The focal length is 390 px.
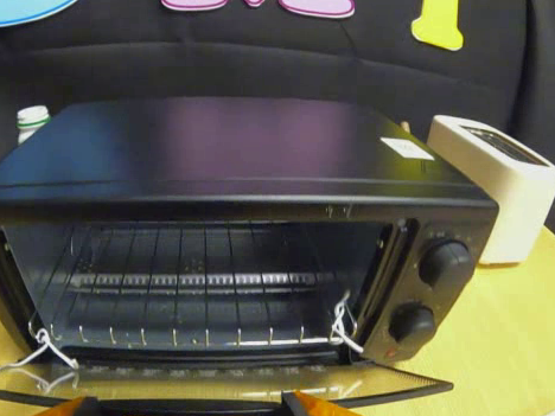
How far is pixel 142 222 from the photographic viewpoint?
19.2 centimetres

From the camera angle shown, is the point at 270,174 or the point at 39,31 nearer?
the point at 270,174

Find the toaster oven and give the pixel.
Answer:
(221, 240)

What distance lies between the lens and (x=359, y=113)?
1.201 ft

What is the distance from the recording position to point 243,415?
0.425 feet

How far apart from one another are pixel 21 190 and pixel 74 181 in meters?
0.03

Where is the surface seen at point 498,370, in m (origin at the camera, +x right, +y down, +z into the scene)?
(0.240, 0.177, 0.319)

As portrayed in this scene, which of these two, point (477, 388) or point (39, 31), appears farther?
point (39, 31)

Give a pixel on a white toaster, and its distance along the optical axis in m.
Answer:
(499,180), 0.443 m

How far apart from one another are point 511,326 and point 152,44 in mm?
729

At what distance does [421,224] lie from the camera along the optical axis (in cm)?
22.7

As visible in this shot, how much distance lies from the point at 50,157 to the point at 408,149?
26.0 cm

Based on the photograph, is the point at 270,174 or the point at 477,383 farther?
the point at 477,383

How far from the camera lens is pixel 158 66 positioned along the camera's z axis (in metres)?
0.64

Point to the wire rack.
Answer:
(192, 282)

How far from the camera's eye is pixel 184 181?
8.16 inches

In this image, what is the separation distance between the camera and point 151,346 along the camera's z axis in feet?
0.89

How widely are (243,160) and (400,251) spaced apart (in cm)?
12.0

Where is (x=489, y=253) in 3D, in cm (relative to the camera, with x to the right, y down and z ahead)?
(29.7, 6.1, 47.9)

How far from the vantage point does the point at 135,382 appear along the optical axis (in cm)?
27.0
